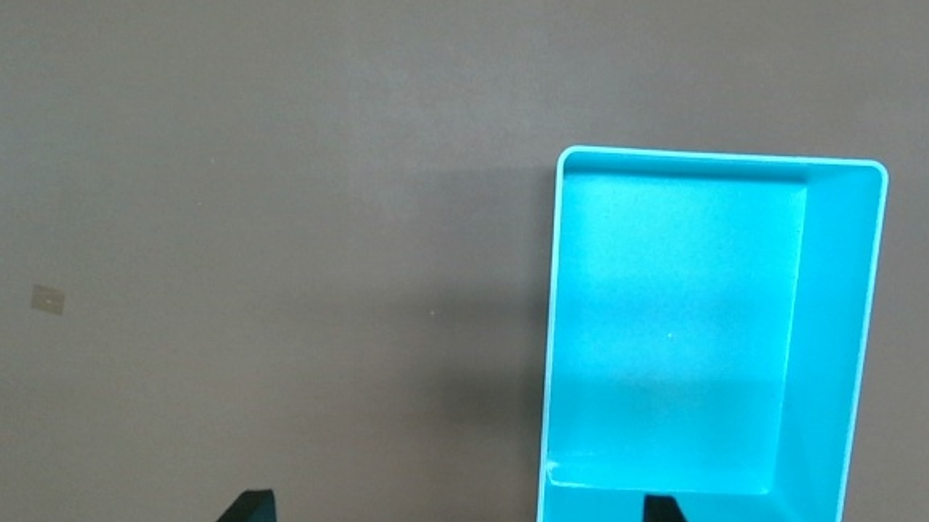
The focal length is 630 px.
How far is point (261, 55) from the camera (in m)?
0.531
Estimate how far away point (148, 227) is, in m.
0.553
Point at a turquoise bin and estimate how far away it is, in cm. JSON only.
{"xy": [715, 273], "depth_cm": 55.4}
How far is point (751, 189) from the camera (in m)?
0.542
